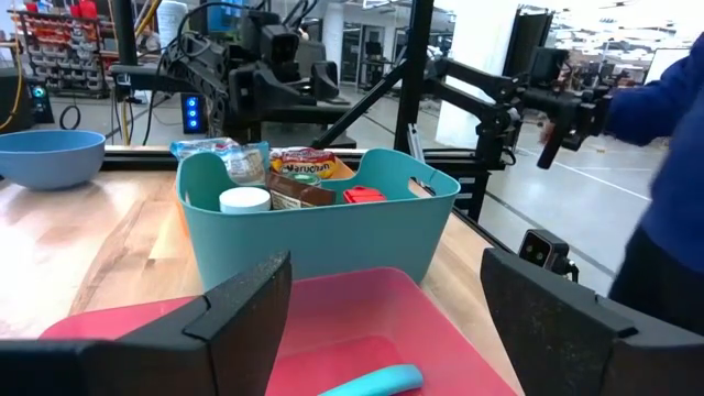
Which is nearer to the camera, would you say: the surface at (157, 230) or the surface at (343, 276)? Use a full sentence. Answer: Of the surface at (157, 230) and the surface at (343, 276), nearest the camera position is the surface at (343, 276).
Which is nearer to the camera, would you say: the surface at (77, 237) or the surface at (317, 288)? Use a full sentence. Answer: Of the surface at (77, 237) and the surface at (317, 288), nearest the camera position is the surface at (317, 288).
Which is nearer to the camera, would you say: the surface at (418, 331) or the surface at (516, 358)? Use a full sentence. Answer: Of the surface at (418, 331) and the surface at (516, 358), nearest the camera position is the surface at (516, 358).
Would you say the surface at (235, 209) sits under 400 millimetres away from the camera? Reply YES or NO. Answer: YES.
Work out how far the surface at (343, 276) is from the surface at (77, 237). Use a full sentence. Answer: distance from the surface at (343, 276) to the surface at (77, 237) is roughly 359 millimetres
